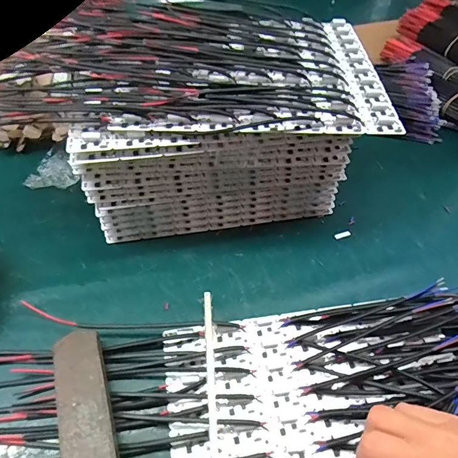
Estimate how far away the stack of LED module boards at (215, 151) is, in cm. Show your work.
Edge pixels: (99, 224), (385, 88)
Real size: about 33.2 cm
Size in pixels = sqrt((385 - 99)^2 + (224 - 88)^2) = 317 px
Focal length: about 390 px
Distance from the camera = focal length * real size / size in pixels = 390 * 33.2 / 317 = 40.8 cm
